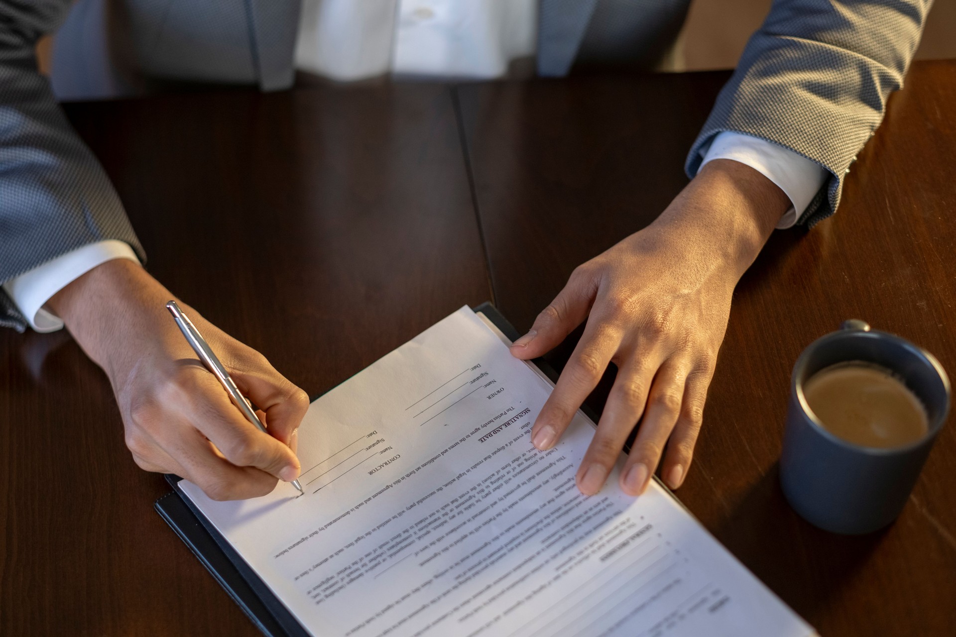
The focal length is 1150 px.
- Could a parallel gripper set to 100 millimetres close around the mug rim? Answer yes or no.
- Yes.
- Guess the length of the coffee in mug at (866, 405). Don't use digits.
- Sixty-eight millimetres.
